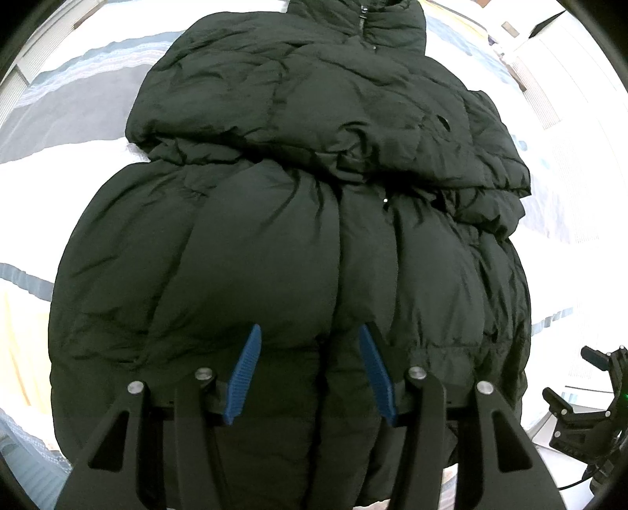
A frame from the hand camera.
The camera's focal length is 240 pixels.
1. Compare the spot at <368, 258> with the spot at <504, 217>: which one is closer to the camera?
The spot at <368, 258>.
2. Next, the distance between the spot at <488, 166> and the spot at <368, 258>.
19.2 cm.
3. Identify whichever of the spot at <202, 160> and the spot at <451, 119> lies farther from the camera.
The spot at <451, 119>.
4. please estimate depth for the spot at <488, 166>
20.1 cm.
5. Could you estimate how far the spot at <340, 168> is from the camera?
18.2 cm.
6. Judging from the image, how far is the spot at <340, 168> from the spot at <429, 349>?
16.6 cm.
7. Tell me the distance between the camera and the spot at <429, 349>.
17.6 cm.
